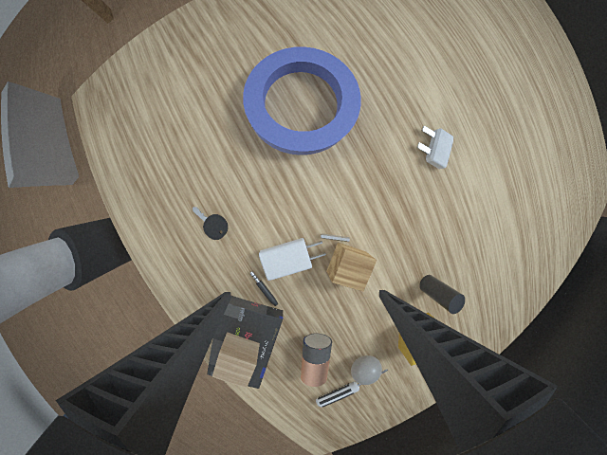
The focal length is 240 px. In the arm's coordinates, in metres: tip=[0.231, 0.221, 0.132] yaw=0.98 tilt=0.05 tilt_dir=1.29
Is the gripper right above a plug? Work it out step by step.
Plug: at (286, 259)
Where the gripper would land: (298, 255)
Gap right in the image ≈ -0.011 m
Gap up in the image ≈ -0.004 m
Image right, in the arm's axes = (cos(yaw), sin(yaw)) = (cos(0.98), sin(0.98)) = (0.557, 0.830)
Image up, in the arm's axes = (-sin(yaw), cos(yaw)) = (-0.830, 0.557)
Move = gap right * image right + gap up * image up = -0.011 * (0.557, 0.830) + (-0.004) * (-0.830, 0.557) = (-0.003, -0.011) m
Goal = tip + move = (0.231, 0.221) + (-0.003, -0.011) = (0.228, 0.210) m
Distance to move = sqrt((-0.003)^2 + (-0.011)^2) = 0.011 m
Lined up (within 0.02 m)? 0.011 < 0.02, so yes
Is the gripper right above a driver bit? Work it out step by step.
Driver bit: at (335, 237)
Where the gripper would land: (298, 255)
Gap right in the image ≈ 0.039 m
Gap up in the image ≈ 0.015 m
Image right, in the arm's axes = (cos(yaw), sin(yaw)) = (cos(0.98), sin(0.98)) = (0.557, 0.830)
Image up, in the arm's axes = (-sin(yaw), cos(yaw)) = (-0.830, 0.557)
Move = gap right * image right + gap up * image up = 0.039 * (0.557, 0.830) + 0.015 * (-0.830, 0.557) = (0.009, 0.041) m
Goal = tip + move = (0.231, 0.221) + (0.009, 0.041) = (0.240, 0.262) m
Distance to move = sqrt(0.009^2 + 0.041^2) = 0.042 m
Lined up (within 0.02 m)? 0.042 >= 0.02, so no
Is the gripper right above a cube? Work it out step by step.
Cube: at (236, 360)
Where the gripper would land: (298, 255)
Gap right in the image ≈ -0.063 m
Gap up in the image ≈ -0.095 m
Image right, in the arm's axes = (cos(yaw), sin(yaw)) = (cos(0.98), sin(0.98)) = (0.557, 0.830)
Image up, in the arm's axes = (-sin(yaw), cos(yaw)) = (-0.830, 0.557)
Move = gap right * image right + gap up * image up = -0.063 * (0.557, 0.830) + (-0.095) * (-0.830, 0.557) = (0.044, -0.105) m
Goal = tip + move = (0.231, 0.221) + (0.044, -0.105) = (0.275, 0.116) m
Distance to move = sqrt(0.044^2 + (-0.105)^2) = 0.114 m
Lined up (within 0.02 m)? 0.114 >= 0.02, so no
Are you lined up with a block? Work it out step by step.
Block: at (350, 266)
Where the gripper would land: (298, 255)
Gap right in the image ≈ 0.048 m
Gap up in the image ≈ -0.007 m
Image right, in the arm's axes = (cos(yaw), sin(yaw)) = (cos(0.98), sin(0.98)) = (0.557, 0.830)
Image up, in the arm's axes = (-sin(yaw), cos(yaw)) = (-0.830, 0.557)
Move = gap right * image right + gap up * image up = 0.048 * (0.557, 0.830) + (-0.007) * (-0.830, 0.557) = (0.033, 0.036) m
Goal = tip + move = (0.231, 0.221) + (0.033, 0.036) = (0.264, 0.257) m
Distance to move = sqrt(0.033^2 + 0.036^2) = 0.049 m
Lined up (within 0.02 m)? 0.049 >= 0.02, so no
